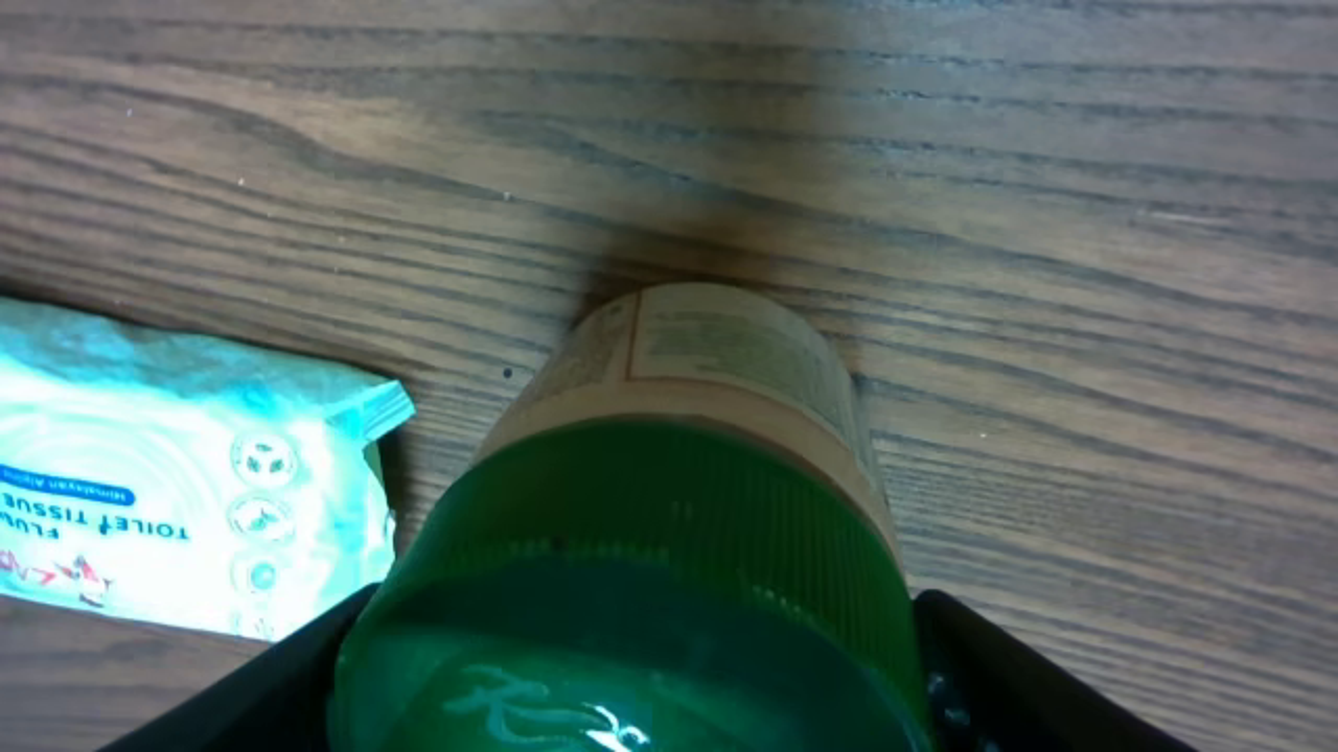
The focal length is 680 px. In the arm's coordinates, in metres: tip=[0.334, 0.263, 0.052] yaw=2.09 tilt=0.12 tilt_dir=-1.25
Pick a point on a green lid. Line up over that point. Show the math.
Green lid: pixel (642, 598)
Spot straight below the gripper: (696, 428)
Gap right in the picture: about 0.001 m
Gap up in the picture: about 0.027 m, after correcting for the viewing angle (in raw pixels, the point is below the landing spot)
Picture right, in the arm's axes = (cos(yaw), sin(yaw)) = (cos(2.09), sin(2.09)) = (-0.496, 0.868)
Picture up, in the arm's axes = (-sin(yaw), cos(yaw)) = (-0.868, -0.496)
Move = gap right * picture right + gap up * picture up = 0.001 * (-0.496, 0.868) + 0.027 * (-0.868, -0.496) = (-0.024, -0.013) m
New position = tip + move = (0.334, 0.263) + (-0.024, -0.013) = (0.310, 0.250) m
Length of the move = sqrt((-0.024)^2 + (-0.013)^2) = 0.027 m
Lined up before moving (within 0.02 m)? 0.027 >= 0.02, so no
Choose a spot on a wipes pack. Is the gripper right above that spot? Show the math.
Wipes pack: pixel (197, 519)
Spot straight below the gripper: (696, 428)
Gap right in the picture: about -0.109 m
Gap up in the picture: about -0.019 m
Picture right, in the arm's axes = (cos(yaw), sin(yaw)) = (cos(2.09), sin(2.09)) = (-0.496, 0.868)
Picture up, in the arm's axes = (-sin(yaw), cos(yaw)) = (-0.868, -0.496)
Move = gap right * picture right + gap up * picture up = -0.109 * (-0.496, 0.868) + (-0.019) * (-0.868, -0.496) = (0.071, -0.085) m
New position = tip + move = (0.334, 0.263) + (0.071, -0.085) = (0.405, 0.178) m
Length of the move = sqrt(0.071^2 + (-0.085)^2) = 0.111 m
Lined up (within 0.02 m)? 0.111 >= 0.02, so no
